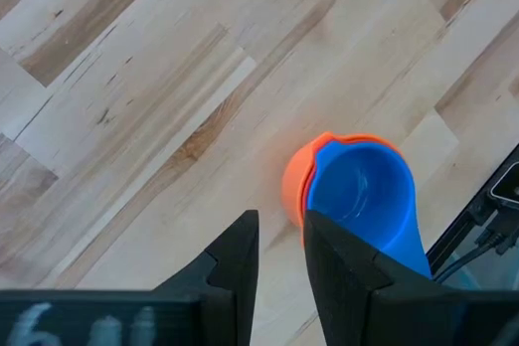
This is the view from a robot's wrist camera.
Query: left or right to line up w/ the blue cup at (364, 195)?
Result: I'd say right.
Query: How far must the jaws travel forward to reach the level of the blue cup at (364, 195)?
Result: 131 mm or so.
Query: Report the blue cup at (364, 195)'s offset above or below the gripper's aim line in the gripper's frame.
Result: It's 48 mm down.
